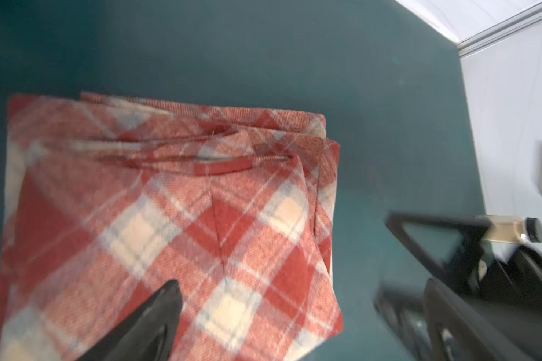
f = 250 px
Input: If the gripper moves 200 mm in the direction it points, is it still short of the plaid cloth near (152,191), or not? Answer in JSON.
Output: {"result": false}
Input: side-to-side offset of the plaid cloth near (152,191) from fingertips
Give it in millimetres. Answer in JSON. Positive means right.
Output: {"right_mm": -116}
